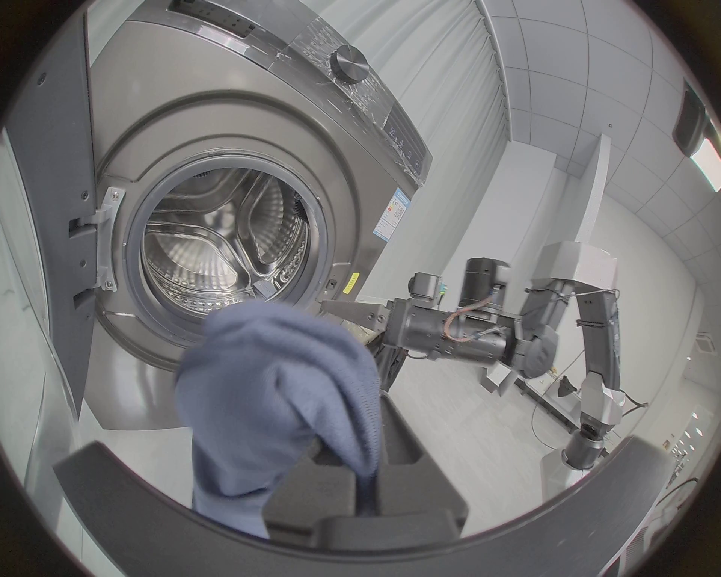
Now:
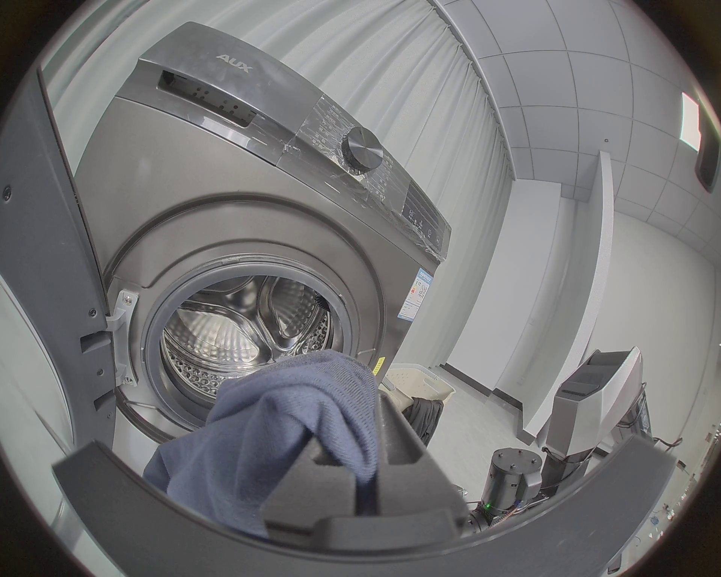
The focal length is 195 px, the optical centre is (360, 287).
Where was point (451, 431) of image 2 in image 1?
[420, 369]
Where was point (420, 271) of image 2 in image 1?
[398, 190]
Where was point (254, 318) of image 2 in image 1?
[232, 241]
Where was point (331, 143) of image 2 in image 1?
[321, 56]
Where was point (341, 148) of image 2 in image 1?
[329, 60]
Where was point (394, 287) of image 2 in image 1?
[370, 201]
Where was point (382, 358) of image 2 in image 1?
[356, 274]
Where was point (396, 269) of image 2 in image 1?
[374, 184]
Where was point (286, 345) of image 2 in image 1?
[265, 270]
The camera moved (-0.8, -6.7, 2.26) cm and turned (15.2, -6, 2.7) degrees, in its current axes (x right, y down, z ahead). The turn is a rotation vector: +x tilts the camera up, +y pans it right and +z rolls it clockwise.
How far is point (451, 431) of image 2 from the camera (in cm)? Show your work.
Match in image 1: (420, 369)
Lens distortion: too large to triangulate
Depth by eye ≈ 100.4 cm
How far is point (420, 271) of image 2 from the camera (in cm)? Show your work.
Match in image 1: (398, 190)
Lens distortion: too large to triangulate
Depth by eye ≈ 38.7 cm
